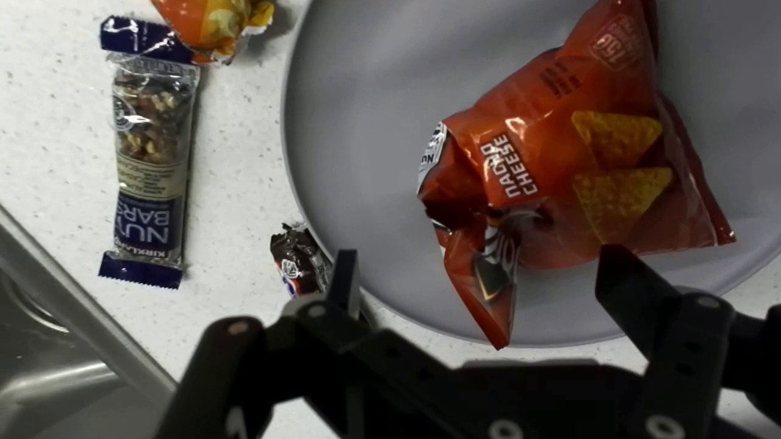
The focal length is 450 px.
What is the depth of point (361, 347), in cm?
9.3
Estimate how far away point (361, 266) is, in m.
0.26
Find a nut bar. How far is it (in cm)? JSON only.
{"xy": [155, 83], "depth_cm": 21.2}
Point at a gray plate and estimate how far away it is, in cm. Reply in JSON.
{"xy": [397, 61], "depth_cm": 20.8}
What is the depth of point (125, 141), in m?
0.23
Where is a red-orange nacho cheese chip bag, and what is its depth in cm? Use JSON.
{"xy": [562, 168], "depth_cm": 17.0}
